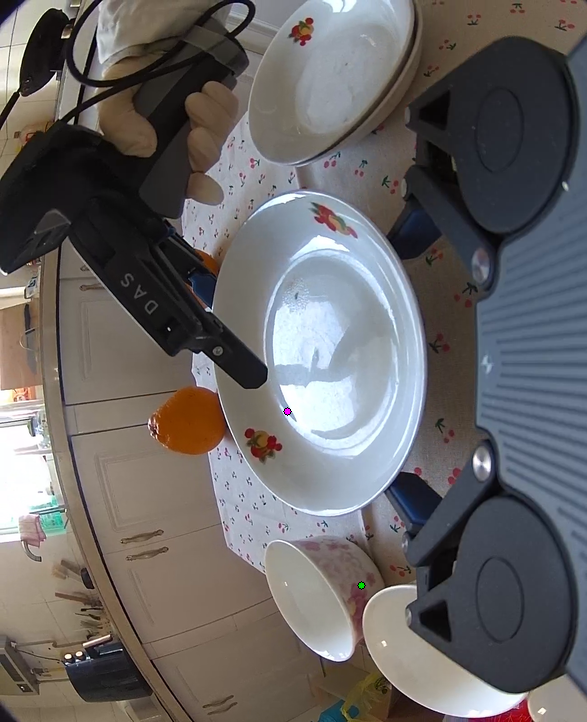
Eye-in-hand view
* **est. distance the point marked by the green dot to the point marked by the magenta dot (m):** 0.13
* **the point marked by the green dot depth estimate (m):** 0.18
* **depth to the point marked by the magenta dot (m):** 0.21
